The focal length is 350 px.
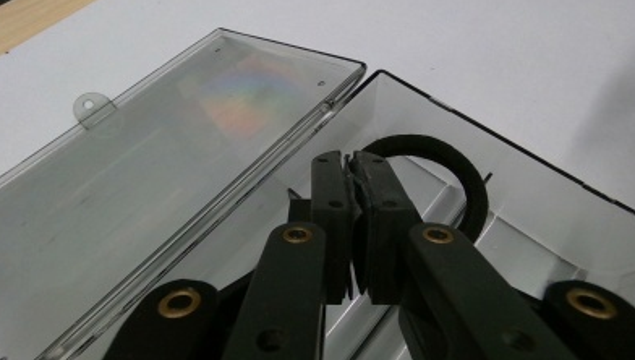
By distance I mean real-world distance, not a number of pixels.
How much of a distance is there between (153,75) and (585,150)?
0.25 m

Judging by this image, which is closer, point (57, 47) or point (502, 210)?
point (502, 210)

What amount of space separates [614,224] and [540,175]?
0.03 m

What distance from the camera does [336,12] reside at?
239mm

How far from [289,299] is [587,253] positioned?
144 millimetres

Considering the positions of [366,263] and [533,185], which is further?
[533,185]

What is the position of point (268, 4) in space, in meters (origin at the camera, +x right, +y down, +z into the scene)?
(-0.035, -0.124, 0.245)

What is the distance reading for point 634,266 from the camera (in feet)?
0.42

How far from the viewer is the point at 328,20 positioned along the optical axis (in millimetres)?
235

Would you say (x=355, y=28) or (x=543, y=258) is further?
(x=355, y=28)

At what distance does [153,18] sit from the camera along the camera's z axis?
24.1cm

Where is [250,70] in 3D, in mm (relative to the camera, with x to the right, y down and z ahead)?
(-41, -67, 213)

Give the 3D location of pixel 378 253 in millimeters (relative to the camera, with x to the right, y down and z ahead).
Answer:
(14, 18, 84)

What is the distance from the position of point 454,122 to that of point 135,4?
24.0cm

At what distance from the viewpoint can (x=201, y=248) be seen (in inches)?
6.24

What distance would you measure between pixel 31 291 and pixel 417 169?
18.3 centimetres

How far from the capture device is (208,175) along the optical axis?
17.8 cm

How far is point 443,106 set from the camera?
136 millimetres

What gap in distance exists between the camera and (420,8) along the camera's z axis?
9.40 inches

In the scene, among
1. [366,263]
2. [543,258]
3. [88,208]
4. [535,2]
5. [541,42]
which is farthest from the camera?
[535,2]

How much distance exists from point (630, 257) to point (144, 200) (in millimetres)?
205

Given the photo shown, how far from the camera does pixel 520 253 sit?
0.15m

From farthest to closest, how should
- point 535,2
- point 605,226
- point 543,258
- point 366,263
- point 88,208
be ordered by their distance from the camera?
1. point 535,2
2. point 88,208
3. point 543,258
4. point 605,226
5. point 366,263
